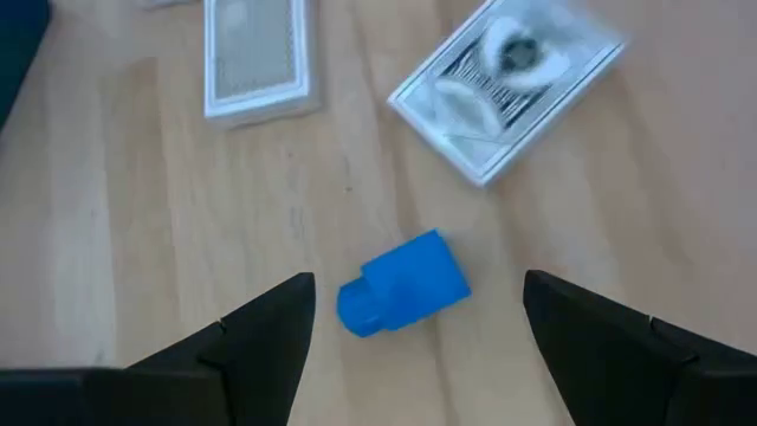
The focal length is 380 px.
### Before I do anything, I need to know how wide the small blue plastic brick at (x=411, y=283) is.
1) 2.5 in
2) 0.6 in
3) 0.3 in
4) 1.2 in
4) 1.2 in

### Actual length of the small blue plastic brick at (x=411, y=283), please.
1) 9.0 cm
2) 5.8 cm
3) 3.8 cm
2) 5.8 cm

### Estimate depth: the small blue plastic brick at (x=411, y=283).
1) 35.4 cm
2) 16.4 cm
2) 16.4 cm

